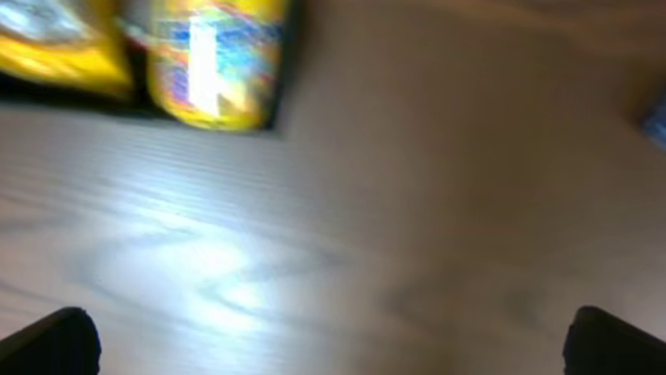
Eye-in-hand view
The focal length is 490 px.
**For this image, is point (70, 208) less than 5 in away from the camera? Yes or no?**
No

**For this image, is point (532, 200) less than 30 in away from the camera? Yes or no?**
Yes

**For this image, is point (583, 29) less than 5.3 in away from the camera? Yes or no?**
No

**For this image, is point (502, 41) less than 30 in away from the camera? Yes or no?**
Yes

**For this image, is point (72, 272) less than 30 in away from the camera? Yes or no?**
Yes

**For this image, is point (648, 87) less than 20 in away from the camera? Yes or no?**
Yes

